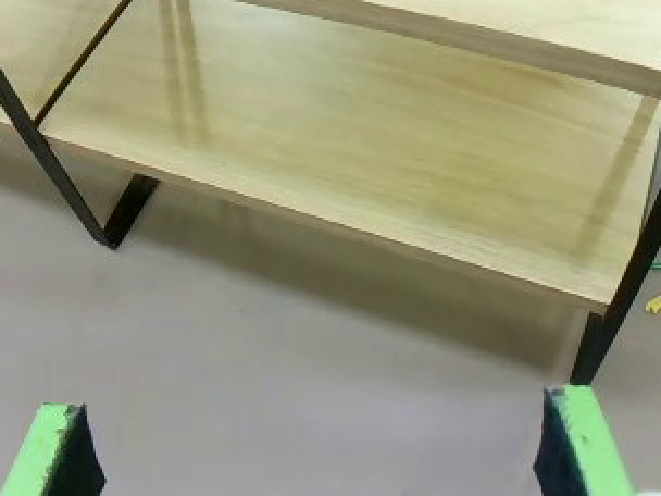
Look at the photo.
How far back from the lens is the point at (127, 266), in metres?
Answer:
About 0.651 m from the camera.
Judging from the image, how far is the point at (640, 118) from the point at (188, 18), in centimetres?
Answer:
That's roughly 33.1 cm.
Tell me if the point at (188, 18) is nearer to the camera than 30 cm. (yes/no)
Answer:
no
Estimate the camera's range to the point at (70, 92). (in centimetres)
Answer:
53.8 cm.
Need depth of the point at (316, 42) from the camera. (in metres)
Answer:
Somewhere near 0.533 m.
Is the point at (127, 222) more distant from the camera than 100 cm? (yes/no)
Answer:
no
